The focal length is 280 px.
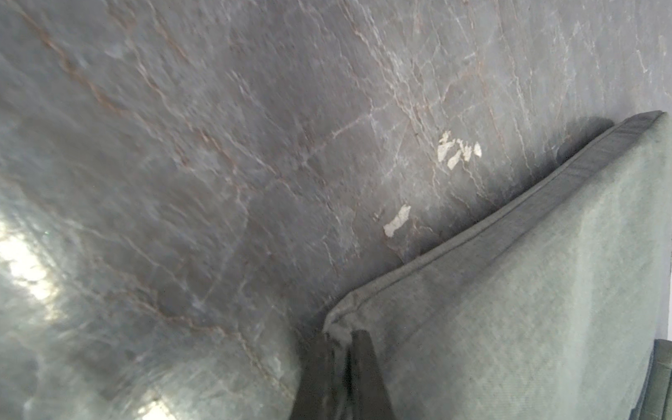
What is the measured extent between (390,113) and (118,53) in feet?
0.331

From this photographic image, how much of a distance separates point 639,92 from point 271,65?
1.292ft

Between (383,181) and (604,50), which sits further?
(604,50)

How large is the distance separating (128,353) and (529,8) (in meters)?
0.259

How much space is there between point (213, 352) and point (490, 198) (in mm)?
168

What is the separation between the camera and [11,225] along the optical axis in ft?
0.236

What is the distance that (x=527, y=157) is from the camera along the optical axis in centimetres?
19.0

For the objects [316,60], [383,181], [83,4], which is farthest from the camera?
[383,181]

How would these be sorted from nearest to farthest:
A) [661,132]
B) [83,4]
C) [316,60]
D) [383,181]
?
[83,4]
[316,60]
[383,181]
[661,132]

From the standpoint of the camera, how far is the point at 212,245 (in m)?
0.097

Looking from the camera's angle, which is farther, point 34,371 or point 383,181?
point 383,181

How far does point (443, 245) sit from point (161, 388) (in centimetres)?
13.6

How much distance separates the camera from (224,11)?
0.087 meters

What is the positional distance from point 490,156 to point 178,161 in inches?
6.58

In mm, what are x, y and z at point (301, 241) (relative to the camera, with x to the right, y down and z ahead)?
(-14, 12, 114)

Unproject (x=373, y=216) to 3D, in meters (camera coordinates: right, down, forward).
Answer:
(0.018, 0.003, 0.131)

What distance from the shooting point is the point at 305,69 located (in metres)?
0.103

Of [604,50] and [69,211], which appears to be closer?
[69,211]

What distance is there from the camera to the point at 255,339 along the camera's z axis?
0.365 ft

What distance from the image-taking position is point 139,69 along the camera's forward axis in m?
0.079

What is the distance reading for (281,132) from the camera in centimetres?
10.3

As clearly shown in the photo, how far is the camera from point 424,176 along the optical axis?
0.143 m

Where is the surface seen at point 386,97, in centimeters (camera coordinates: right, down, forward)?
(2.3, -4.8, 12.4)
